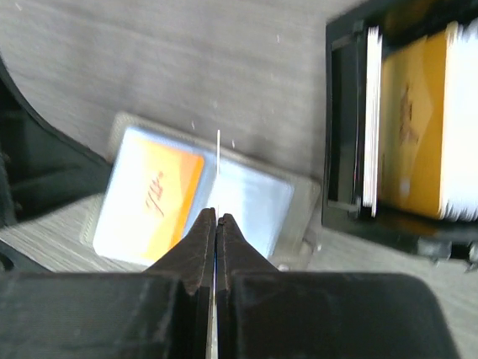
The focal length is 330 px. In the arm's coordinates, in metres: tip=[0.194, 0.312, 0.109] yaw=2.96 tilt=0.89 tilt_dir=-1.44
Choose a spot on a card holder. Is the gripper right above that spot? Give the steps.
Card holder: pixel (254, 200)
Going straight down, the gripper lands at: (256, 204)
Offset right in the picture ~ -0.002 m
Offset up in the picture ~ 0.003 m
Picture right, in the arm's axes = (cos(yaw), sin(yaw)) = (cos(2.96), sin(2.96)) = (-0.984, 0.181)
Picture up, in the arm's axes = (-sin(yaw), cos(yaw)) = (-0.181, -0.984)
Move = offset right * picture right + offset up * picture up = -0.002 * (-0.984, 0.181) + 0.003 * (-0.181, -0.984) = (0.001, -0.003) m
Goal = tip + move = (0.194, 0.312) + (0.001, -0.003) = (0.195, 0.309) m
Distance to move = sqrt(0.001**2 + (-0.003)**2) = 0.003 m
Lined up (within 0.02 m)? 0.003 < 0.02, so yes
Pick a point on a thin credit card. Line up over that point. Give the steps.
Thin credit card: pixel (218, 161)
Going straight down, the gripper lands at: (256, 204)
Offset right in the picture ~ -0.030 m
Offset up in the picture ~ 0.028 m
Picture right, in the arm's axes = (cos(yaw), sin(yaw)) = (cos(2.96), sin(2.96)) = (-0.984, 0.181)
Picture up, in the arm's axes = (-sin(yaw), cos(yaw)) = (-0.181, -0.984)
Move = offset right * picture right + offset up * picture up = -0.030 * (-0.984, 0.181) + 0.028 * (-0.181, -0.984) = (0.024, -0.033) m
Goal = tip + move = (0.194, 0.312) + (0.024, -0.033) = (0.218, 0.279) m
Distance to move = sqrt(0.024**2 + (-0.033)**2) = 0.041 m
Lined up before moving (within 0.02 m)? 0.041 >= 0.02, so no
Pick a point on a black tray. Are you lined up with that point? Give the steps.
Black tray: pixel (343, 122)
Going straight down, the gripper lands at: (256, 204)
Offset right in the picture ~ 0.053 m
Offset up in the picture ~ 0.048 m
Picture right, in the arm's axes = (cos(yaw), sin(yaw)) = (cos(2.96), sin(2.96)) = (-0.984, 0.181)
Picture up, in the arm's axes = (-sin(yaw), cos(yaw)) = (-0.181, -0.984)
Move = offset right * picture right + offset up * picture up = 0.053 * (-0.984, 0.181) + 0.048 * (-0.181, -0.984) = (-0.061, -0.038) m
Goal = tip + move = (0.194, 0.312) + (-0.061, -0.038) = (0.133, 0.274) m
Distance to move = sqrt((-0.061)**2 + (-0.038)**2) = 0.072 m
Lined up (within 0.02 m)? 0.072 >= 0.02, so no
